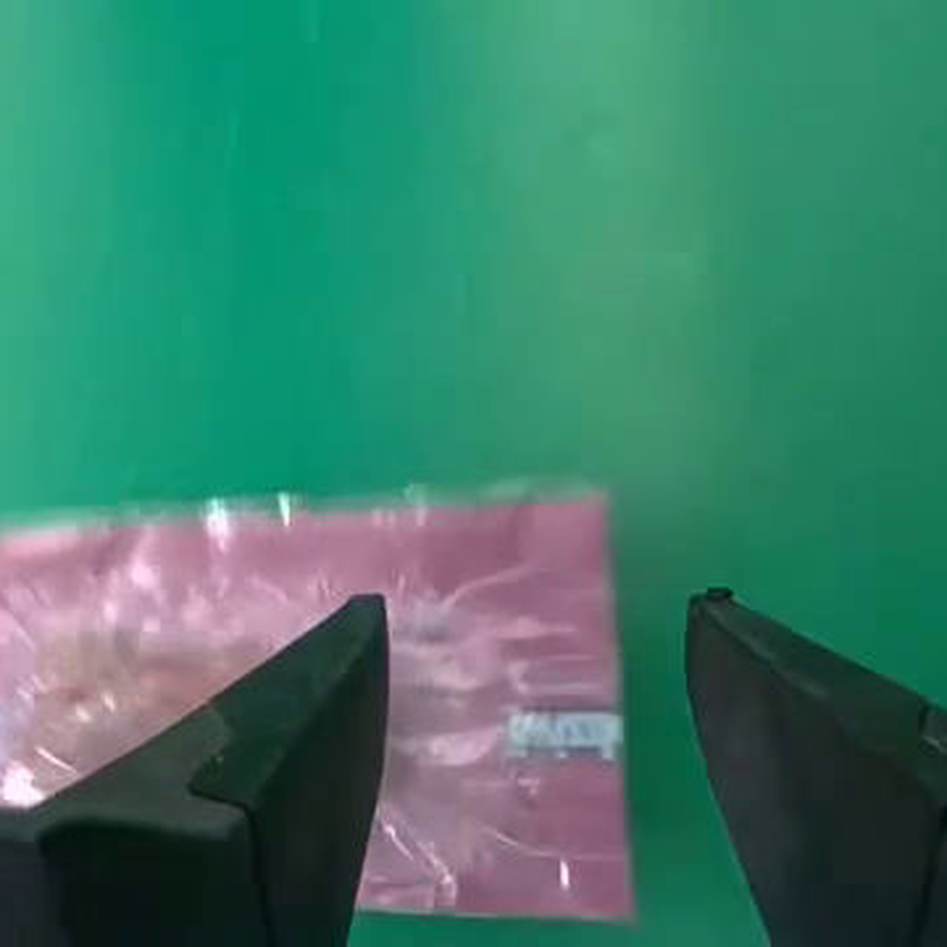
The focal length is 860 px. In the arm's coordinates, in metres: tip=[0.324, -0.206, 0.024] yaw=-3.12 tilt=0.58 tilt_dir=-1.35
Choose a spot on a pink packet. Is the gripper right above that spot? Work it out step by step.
Pink packet: at (119, 616)
Spot straight below the gripper: (546, 637)
Offset right in the image ~ -0.072 m
Offset up in the image ~ 0.004 m
Image right, in the arm's axes = (cos(yaw), sin(yaw)) = (cos(-3.12), sin(-3.12)) = (-1.000, -0.022)
Image up, in the arm's axes = (-sin(yaw), cos(yaw)) = (0.022, -1.000)
Move = offset right * image right + offset up * image up = -0.072 * (-1.000, -0.022) + 0.004 * (0.022, -1.000) = (0.072, -0.002) m
New position = tip + move = (0.324, -0.206) + (0.072, -0.002) = (0.396, -0.208) m
Distance to move = sqrt(0.072**2 + (-0.002)**2) = 0.072 m
Lined up (within 0.02 m)? 0.072 >= 0.02, so no
